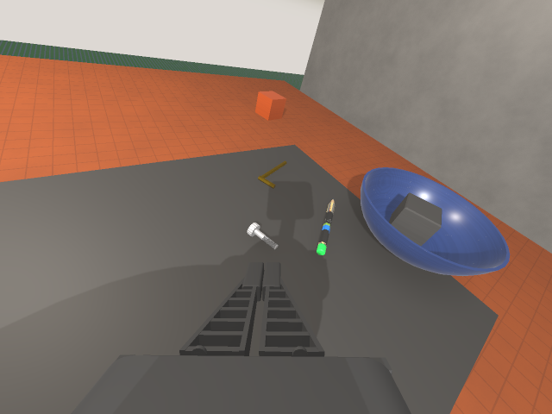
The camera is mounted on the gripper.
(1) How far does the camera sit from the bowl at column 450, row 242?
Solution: That's 28.8 cm.
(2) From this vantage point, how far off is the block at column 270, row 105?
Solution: Roughly 46.2 cm.
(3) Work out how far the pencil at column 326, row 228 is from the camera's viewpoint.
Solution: The camera is 26.2 cm from the pencil at column 326, row 228.
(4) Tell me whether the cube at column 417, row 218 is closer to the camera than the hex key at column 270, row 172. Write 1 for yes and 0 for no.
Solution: 1
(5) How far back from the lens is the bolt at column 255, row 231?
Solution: Around 23.3 cm.
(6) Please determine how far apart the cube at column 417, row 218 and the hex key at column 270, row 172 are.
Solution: roughly 19.5 cm
